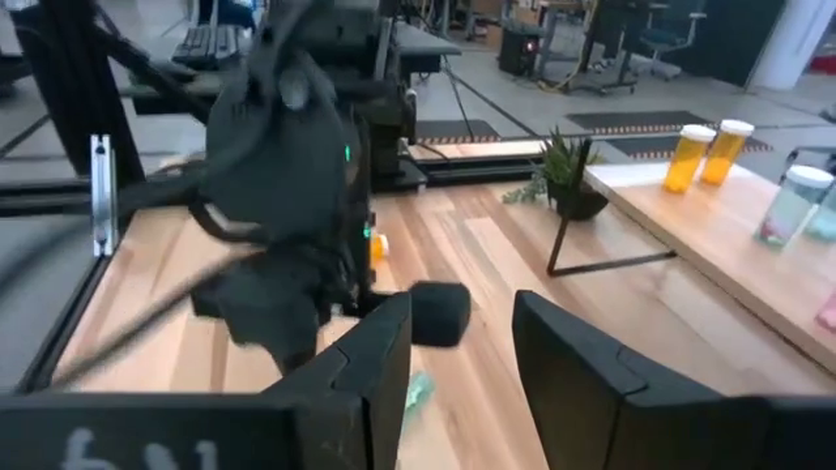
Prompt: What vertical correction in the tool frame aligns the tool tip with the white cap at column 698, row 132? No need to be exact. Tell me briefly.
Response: Just 10 mm up.

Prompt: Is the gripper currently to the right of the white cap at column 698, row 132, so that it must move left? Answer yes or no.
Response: no

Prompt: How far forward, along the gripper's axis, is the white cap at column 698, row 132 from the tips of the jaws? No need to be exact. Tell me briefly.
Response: 305 mm in the pointing direction.

